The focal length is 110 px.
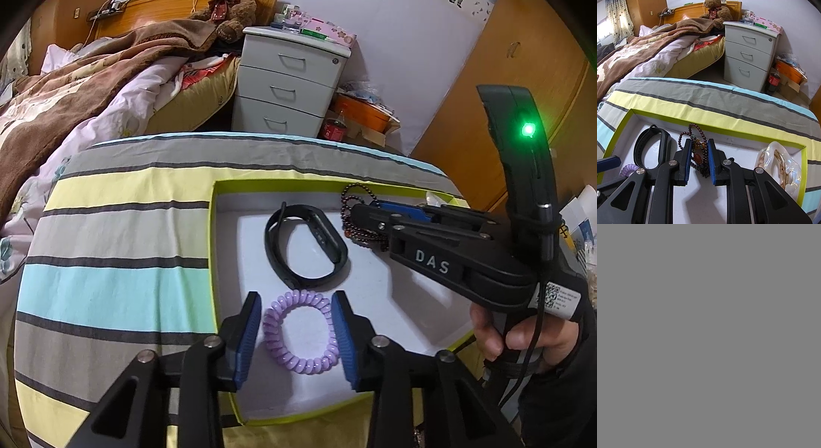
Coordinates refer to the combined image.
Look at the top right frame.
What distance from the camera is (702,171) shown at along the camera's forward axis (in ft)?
0.348

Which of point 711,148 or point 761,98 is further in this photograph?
point 761,98

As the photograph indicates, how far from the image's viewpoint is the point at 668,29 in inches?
31.91

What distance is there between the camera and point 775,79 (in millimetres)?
739

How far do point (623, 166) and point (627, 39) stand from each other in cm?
250.7

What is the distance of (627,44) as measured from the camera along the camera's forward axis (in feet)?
3.066

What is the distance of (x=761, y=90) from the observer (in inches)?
33.07

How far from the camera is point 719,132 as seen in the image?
0.405ft

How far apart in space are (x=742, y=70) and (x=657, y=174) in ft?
2.979

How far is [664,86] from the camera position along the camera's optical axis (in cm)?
21.3

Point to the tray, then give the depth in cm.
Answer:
[734, 136], 12.2 cm

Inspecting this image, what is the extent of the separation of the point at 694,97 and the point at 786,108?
18.6 centimetres

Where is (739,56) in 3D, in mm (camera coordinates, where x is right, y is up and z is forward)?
(248, 440, 736)

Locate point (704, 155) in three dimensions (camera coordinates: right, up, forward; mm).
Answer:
(-5, -49, 111)

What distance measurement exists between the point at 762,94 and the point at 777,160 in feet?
0.445

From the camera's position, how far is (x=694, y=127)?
0.420 ft

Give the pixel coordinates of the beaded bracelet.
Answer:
[698, 151]

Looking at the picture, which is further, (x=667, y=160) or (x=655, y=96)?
(x=655, y=96)

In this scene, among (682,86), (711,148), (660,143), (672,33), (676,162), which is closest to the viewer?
(676,162)
